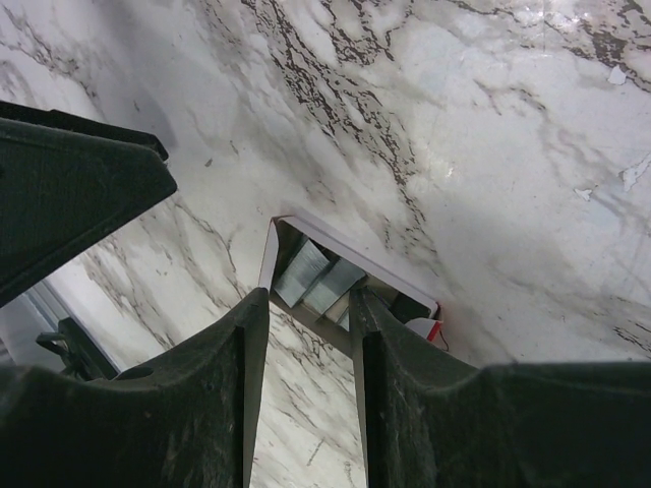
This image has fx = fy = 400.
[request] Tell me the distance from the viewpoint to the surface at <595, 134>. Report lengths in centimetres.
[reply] Roughly 9.5 centimetres
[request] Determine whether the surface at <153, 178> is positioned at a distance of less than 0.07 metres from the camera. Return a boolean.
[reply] False
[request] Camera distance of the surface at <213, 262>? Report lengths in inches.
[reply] Roughly 8.1 inches
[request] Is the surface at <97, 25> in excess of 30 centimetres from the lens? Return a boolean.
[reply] False
